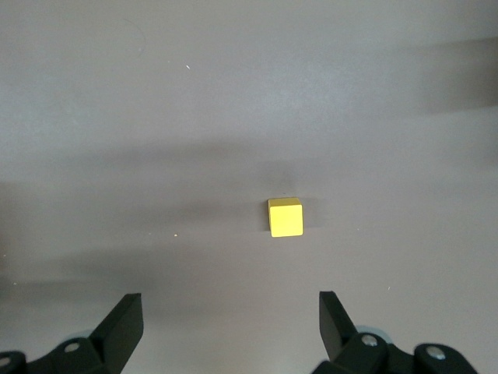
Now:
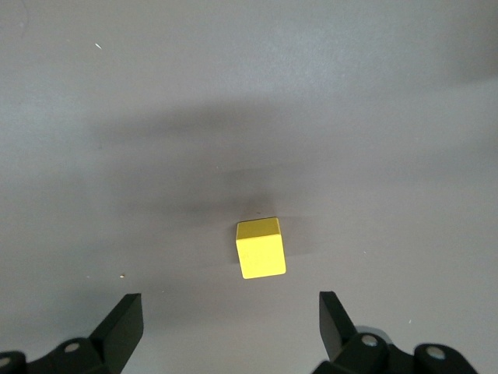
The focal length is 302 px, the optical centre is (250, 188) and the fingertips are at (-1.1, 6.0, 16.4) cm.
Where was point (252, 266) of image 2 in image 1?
[278, 227]
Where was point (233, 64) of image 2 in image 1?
[278, 87]
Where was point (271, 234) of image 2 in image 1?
[294, 204]
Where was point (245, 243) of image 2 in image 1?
[275, 209]
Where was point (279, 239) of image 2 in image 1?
[300, 208]
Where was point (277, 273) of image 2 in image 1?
[296, 234]
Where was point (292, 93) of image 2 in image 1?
[316, 110]
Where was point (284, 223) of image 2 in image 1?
[303, 201]
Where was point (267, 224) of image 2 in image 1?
[290, 200]
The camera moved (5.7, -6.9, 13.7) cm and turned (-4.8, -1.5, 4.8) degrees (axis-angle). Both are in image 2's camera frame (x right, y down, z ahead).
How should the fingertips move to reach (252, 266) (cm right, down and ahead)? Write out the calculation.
Same point in image 1: (278, 227)
Lens distortion: small
Without the rotation = (278, 227) rotated by (4.8, 1.5, -4.8) degrees = (288, 199)
Shift in y = 199 - 266 = -67 px
Pixels from centre = 199 - 188 = 11 px
Depth = (focal length * move down - pixels from centre * move ahead) / shift = (302 * (-6.9) - 11 * 13.7) / (-67) = (-2083.8 - 150.7) / (-67) = -2234.5 / (-67) = 33.4 cm
Right of the camera = (x - centre x) * depth / focal length = (252 - 250) * 33.4 / 302 = 0.2 cm
Down from the camera = (y - centre y) * depth / focal length = (266 - 188) * 33.4 / 302 = 8.6 cm
From the fingertips = (right, down, depth) - fingertips = (0.2, 8.6, 33.4) - (-1.1, 6.0, 16.4) = (1.3, 2.6, 17.0) cm
Would closing now pinch that exact spot? no
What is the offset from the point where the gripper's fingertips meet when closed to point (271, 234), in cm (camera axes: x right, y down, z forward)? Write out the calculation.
Same point in image 1: (294, 204)
Lens distortion: small
Without the rotation = (294, 204) rotated by (4.8, 1.5, -4.8) degrees = (302, 175)
Shift in y = 175 - 234 = -59 px
Pixels from centre = 175 - 188 = -13 px
Depth = (focal length * move down - pixels from centre * move ahead) / shift = (302 * (-6.9) - (-13) * 13.7) / (-59) = (-2083.8 - (-178.1)) / (-59) = -1905.7 / (-59) = 32.3 cm
Right of the camera = (x - centre x) * depth / focal length = (271 - 250) * 32.3 / 302 = 2.2 cm
Down from the camera = (y - centre y) * depth / focal length = (234 - 188) * 32.3 / 302 = 4.9 cm
From the fingertips = (right, down, depth) - fingertips = (2.2, 4.9, 32.3) - (-1.1, 6.0, 16.4) = (3.3, -1.1, 15.9) cm
Would closing now pinch that exact spot? no
